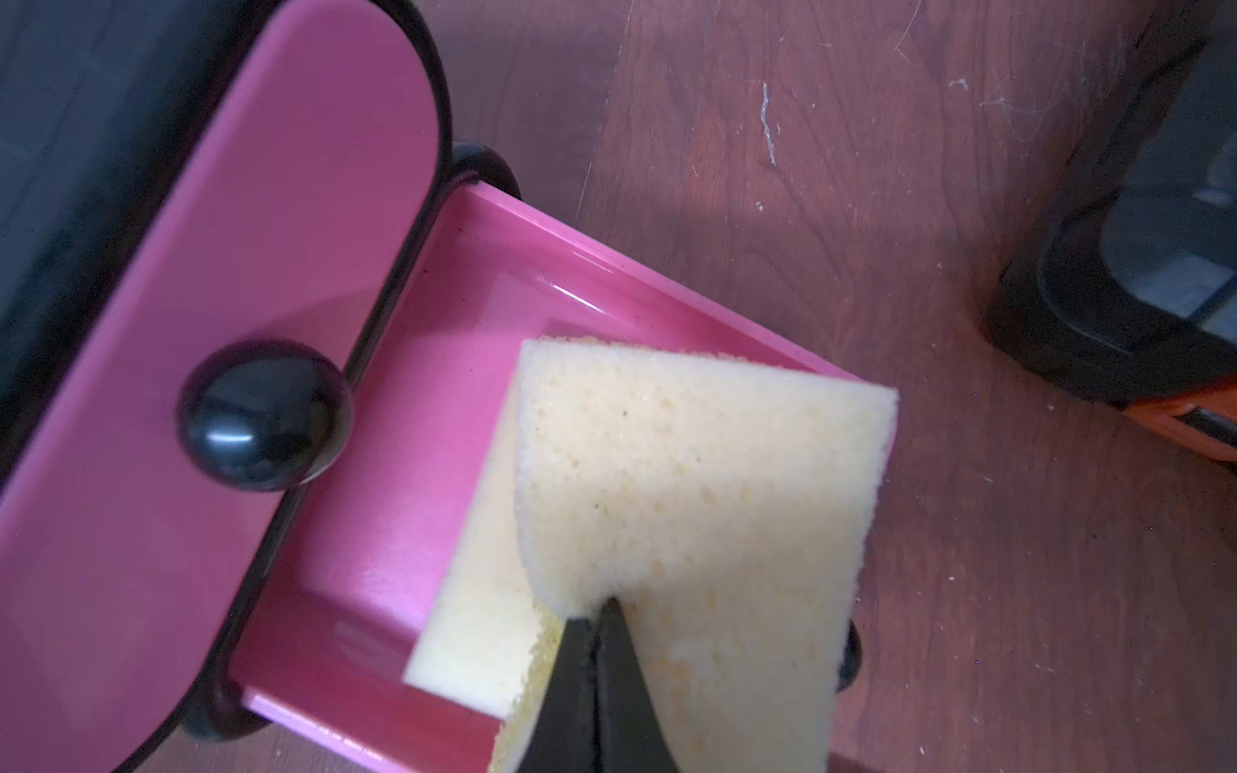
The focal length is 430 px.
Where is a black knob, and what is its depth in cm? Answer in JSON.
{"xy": [264, 414], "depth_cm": 8.5}
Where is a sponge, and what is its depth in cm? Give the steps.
Position in the image: (698, 471)
Edges: (517, 533), (853, 591)
Span in pixels = √((853 - 517)² + (591 - 533)²) = 341 px
True span ≈ 6.6 cm
Depth = focal length · true span / span in pixels = 430 · 6.6 / 341 = 8.3 cm
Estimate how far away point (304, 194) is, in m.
0.095
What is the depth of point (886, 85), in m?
0.238
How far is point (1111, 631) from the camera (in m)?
0.168
